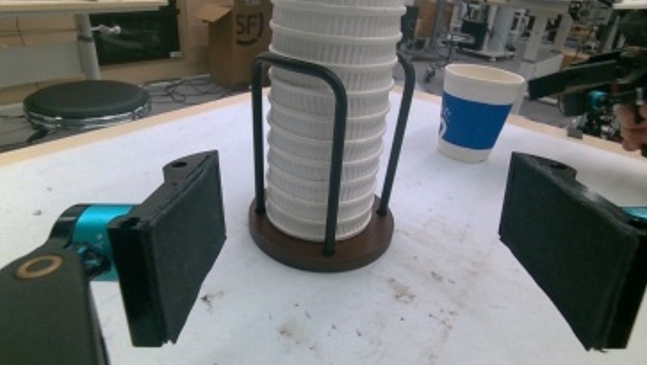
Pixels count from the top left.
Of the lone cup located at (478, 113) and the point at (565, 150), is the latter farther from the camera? yep
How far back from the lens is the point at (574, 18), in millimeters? It's 1329 mm away.
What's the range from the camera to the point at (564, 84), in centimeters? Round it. Maybe 41 cm.
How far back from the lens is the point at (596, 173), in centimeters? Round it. 43 cm, roughly.
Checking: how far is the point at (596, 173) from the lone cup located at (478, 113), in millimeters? That's roughly 166 mm.
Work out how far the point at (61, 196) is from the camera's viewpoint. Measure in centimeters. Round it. 30 cm.
